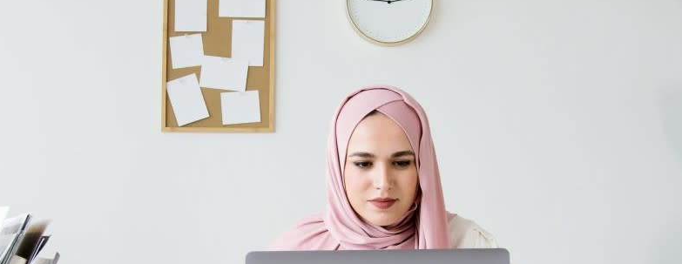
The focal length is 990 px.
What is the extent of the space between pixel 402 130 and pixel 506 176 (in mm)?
1194

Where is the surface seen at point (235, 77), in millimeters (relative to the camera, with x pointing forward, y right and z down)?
(3009, -321, -167)

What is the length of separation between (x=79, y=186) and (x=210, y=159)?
400 millimetres

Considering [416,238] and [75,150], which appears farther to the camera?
[75,150]

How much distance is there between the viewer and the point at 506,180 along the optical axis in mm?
3018

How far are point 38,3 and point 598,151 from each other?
1773mm

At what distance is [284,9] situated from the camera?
3021 mm

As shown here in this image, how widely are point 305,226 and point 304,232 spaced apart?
17 mm

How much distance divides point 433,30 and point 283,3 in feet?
1.53

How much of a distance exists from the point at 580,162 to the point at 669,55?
43 cm

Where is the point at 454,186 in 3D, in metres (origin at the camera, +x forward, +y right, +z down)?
(3.01, 0.35, 0.16)

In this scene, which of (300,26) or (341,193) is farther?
(300,26)

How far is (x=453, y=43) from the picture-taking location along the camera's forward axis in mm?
3034

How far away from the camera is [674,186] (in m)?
3.02

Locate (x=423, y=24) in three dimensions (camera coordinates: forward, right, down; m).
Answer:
(3.01, 0.25, -0.33)

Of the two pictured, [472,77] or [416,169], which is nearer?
[416,169]

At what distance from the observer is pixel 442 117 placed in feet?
9.89

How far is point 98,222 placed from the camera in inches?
117

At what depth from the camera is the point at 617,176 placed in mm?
3030

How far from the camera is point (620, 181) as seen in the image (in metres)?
3.03

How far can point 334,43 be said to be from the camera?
302cm
